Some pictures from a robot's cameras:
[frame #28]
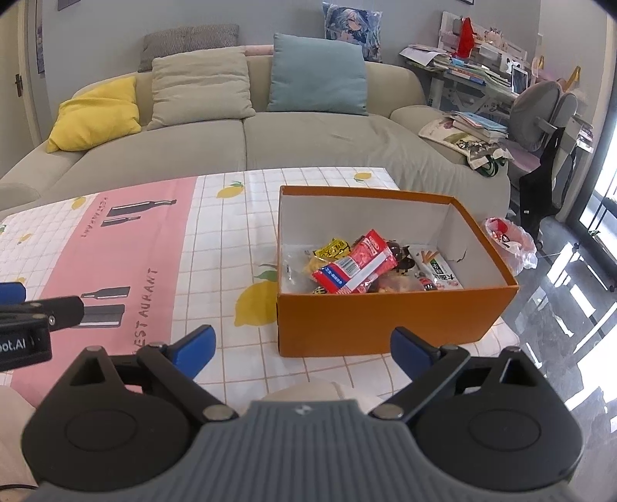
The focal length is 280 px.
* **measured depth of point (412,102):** 134 centimetres
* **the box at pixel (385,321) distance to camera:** 30 centimetres
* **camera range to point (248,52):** 115 centimetres
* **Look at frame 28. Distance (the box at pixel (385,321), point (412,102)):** 149 centimetres
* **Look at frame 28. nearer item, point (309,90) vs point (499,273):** point (499,273)
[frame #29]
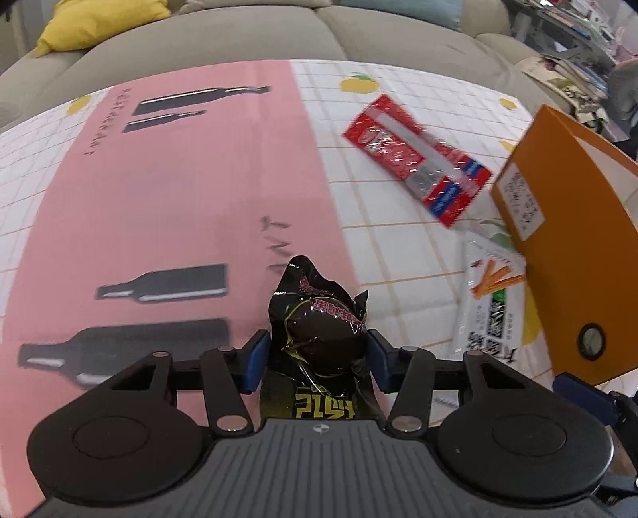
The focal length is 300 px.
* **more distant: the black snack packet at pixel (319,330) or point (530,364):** point (530,364)
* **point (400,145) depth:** 24 centimetres
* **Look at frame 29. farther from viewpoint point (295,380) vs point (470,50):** point (470,50)
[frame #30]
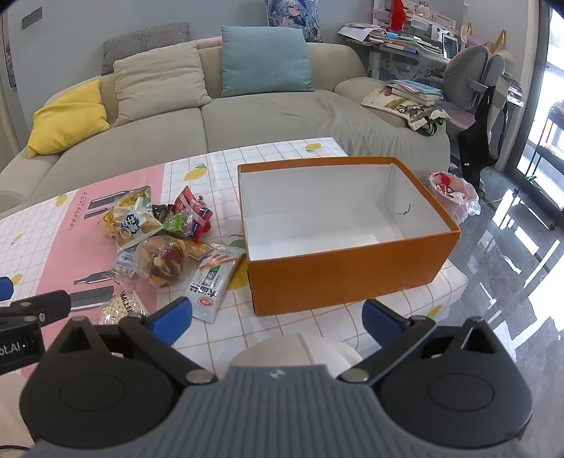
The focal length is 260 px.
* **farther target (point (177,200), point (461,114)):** point (461,114)
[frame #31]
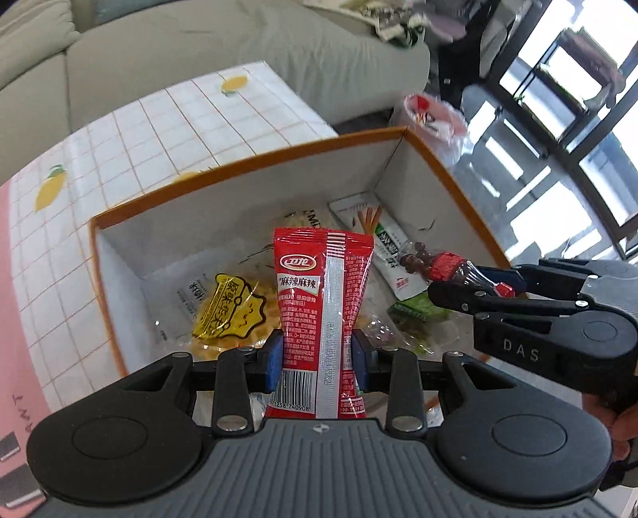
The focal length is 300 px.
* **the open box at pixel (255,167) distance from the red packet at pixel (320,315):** 13 centimetres
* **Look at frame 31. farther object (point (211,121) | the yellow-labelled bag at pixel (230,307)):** point (211,121)
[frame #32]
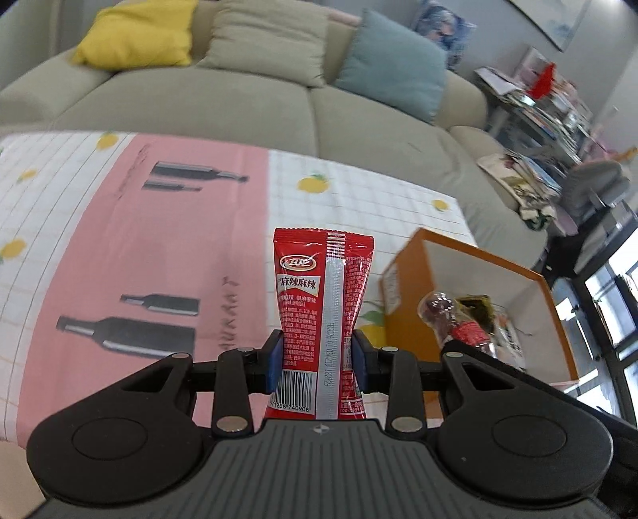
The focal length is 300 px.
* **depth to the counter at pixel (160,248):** 36 centimetres
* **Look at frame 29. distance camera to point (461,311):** 19 centimetres
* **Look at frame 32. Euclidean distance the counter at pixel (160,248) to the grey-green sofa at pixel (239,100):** 53 centimetres
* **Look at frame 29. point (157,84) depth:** 33 centimetres
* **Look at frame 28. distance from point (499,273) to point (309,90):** 112 centimetres
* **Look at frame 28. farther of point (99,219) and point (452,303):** point (99,219)
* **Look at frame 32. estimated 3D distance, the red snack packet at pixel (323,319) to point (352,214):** 41 centimetres
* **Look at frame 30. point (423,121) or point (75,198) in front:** point (75,198)
